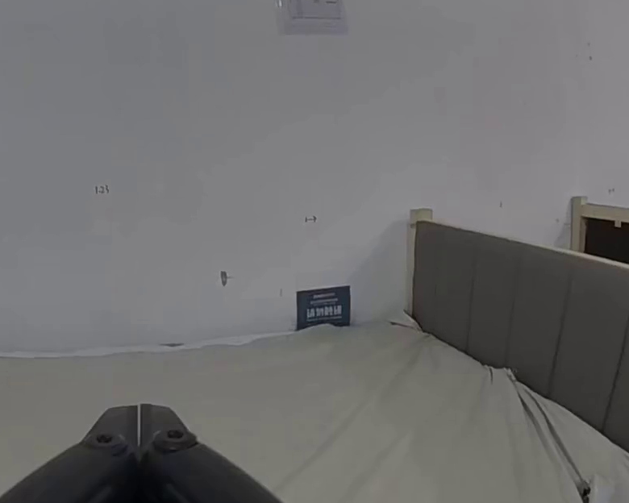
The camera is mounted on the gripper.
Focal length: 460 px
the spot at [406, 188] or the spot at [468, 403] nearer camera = The spot at [468, 403].
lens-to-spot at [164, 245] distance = 1.25 metres.
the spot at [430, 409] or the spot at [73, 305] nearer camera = The spot at [430, 409].
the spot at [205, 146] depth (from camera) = 1.25 metres.
